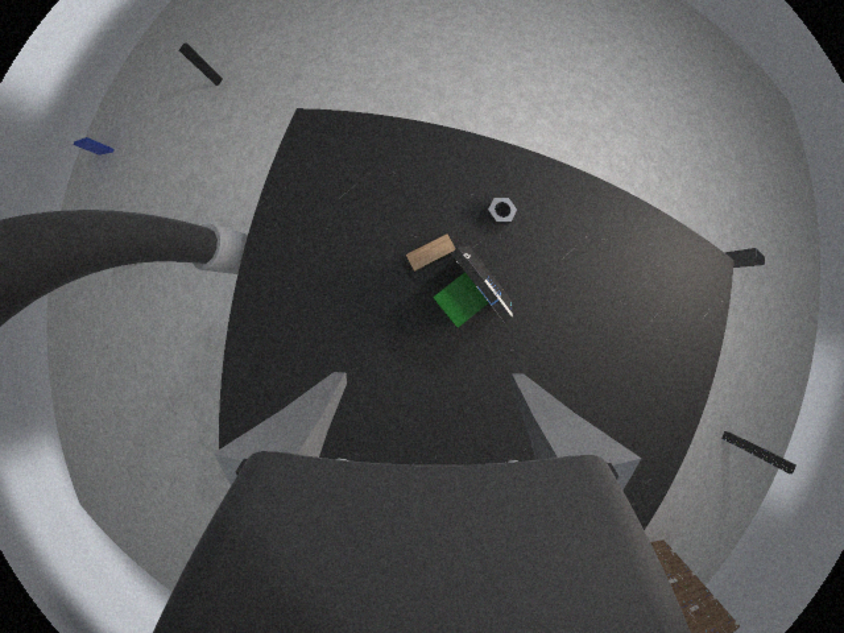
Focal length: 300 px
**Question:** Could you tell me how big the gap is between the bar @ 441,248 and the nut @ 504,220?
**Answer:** 7.1 centimeters

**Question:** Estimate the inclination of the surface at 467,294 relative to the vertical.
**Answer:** 90 degrees

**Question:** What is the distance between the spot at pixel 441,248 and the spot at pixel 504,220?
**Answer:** 10.4 centimeters

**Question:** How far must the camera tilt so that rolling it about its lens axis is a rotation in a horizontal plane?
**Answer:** 4 degrees

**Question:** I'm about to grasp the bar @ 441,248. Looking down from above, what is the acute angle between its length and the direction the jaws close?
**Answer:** 27 degrees

